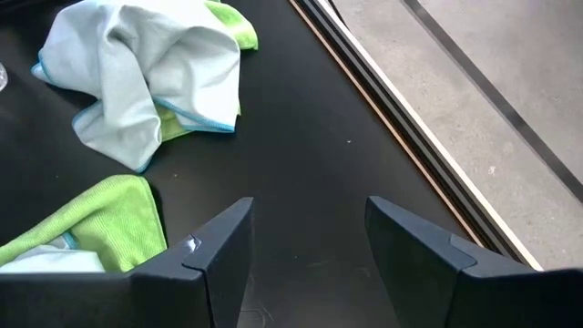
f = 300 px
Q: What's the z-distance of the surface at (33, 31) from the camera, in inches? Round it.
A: 16 inches
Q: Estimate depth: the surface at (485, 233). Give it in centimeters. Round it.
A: 34 centimeters
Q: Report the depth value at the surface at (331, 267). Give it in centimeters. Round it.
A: 32 centimeters
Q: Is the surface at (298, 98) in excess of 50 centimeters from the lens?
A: No
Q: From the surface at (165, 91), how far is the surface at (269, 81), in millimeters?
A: 134 millimeters
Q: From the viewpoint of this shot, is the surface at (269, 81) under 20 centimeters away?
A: No
